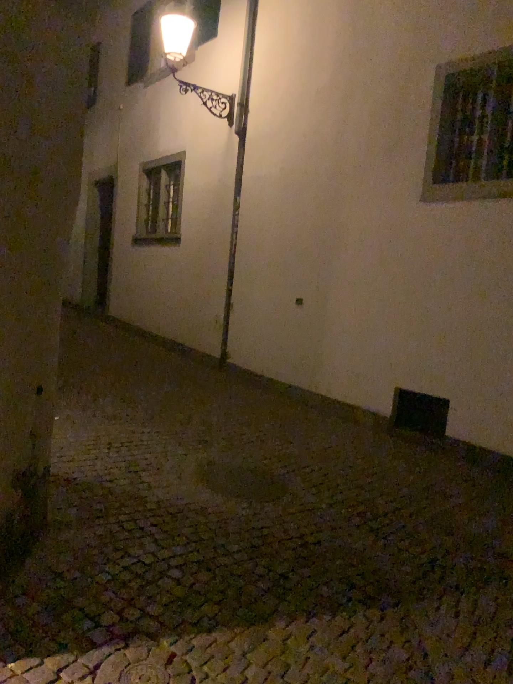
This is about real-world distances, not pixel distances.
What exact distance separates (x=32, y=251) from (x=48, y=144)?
0.53 metres

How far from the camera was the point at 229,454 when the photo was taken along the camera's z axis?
4906 mm

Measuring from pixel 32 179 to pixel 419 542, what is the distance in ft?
10.2

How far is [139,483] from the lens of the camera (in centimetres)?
406

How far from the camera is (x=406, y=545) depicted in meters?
3.62

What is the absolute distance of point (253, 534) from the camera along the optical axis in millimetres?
3525

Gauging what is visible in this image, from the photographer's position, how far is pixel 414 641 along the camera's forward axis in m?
2.68

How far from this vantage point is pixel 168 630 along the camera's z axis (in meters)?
2.53

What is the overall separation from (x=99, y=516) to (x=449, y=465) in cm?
302

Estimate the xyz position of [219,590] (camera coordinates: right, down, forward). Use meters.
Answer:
(-0.18, 1.29, 2.87)

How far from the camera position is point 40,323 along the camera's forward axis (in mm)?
2920

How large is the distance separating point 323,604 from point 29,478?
1.67 m

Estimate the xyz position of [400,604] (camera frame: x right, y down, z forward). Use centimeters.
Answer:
(76, 141, 297)

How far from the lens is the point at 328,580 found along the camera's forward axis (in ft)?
10.2

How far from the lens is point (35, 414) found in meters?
2.98

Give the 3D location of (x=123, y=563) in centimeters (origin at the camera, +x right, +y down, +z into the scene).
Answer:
(-70, 121, 300)

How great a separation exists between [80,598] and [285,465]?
7.91 ft
